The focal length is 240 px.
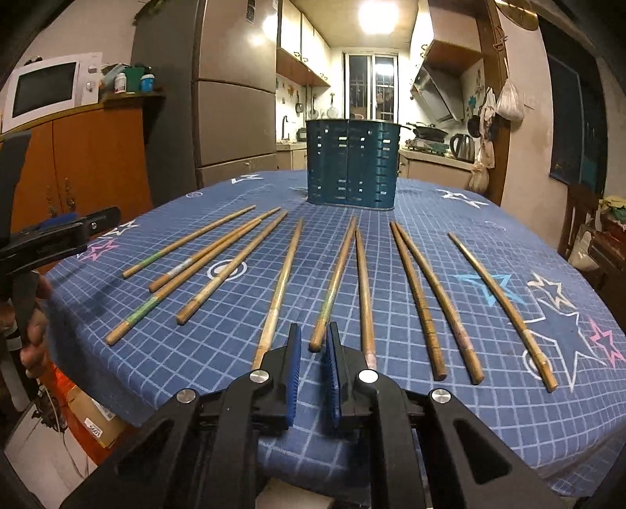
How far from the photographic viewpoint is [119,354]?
10.9 centimetres

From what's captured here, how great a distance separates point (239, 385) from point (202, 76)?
973 mm

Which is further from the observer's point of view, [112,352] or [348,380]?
[112,352]

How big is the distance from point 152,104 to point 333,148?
973 millimetres

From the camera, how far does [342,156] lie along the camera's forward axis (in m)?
0.335

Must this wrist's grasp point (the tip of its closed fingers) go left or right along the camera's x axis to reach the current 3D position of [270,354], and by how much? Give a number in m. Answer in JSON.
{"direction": "left", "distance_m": 0.018}

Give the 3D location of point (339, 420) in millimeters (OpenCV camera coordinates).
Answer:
(8, 48, 64)

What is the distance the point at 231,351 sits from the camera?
0.124 meters

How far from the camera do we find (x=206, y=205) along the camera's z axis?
1.332 ft

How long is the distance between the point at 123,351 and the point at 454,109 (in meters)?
2.390

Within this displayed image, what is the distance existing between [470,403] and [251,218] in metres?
0.322

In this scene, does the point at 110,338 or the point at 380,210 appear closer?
the point at 110,338

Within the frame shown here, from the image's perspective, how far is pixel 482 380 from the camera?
0.310 ft

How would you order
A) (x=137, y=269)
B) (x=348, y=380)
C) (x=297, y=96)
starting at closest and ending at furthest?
1. (x=348, y=380)
2. (x=137, y=269)
3. (x=297, y=96)

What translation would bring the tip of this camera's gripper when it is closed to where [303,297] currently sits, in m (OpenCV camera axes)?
(-0.007, -0.015, 0.040)

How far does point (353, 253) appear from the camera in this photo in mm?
231

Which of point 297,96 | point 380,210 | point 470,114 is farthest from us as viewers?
point 297,96

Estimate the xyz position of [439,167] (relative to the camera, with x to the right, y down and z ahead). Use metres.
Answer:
(0.829, -0.641, 1.308)

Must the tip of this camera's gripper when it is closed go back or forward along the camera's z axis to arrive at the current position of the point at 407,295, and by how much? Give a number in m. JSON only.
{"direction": "forward", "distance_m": 0.040}

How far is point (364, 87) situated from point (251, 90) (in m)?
2.745

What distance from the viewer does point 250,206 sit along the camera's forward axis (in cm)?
38.2

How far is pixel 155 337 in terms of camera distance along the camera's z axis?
12.7 cm

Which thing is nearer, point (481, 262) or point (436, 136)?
point (481, 262)

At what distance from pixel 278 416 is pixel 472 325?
0.139 meters

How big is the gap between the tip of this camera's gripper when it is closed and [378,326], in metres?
0.042

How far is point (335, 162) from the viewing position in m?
0.343

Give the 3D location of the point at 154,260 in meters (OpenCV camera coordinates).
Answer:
(-0.169, -0.006, 0.219)
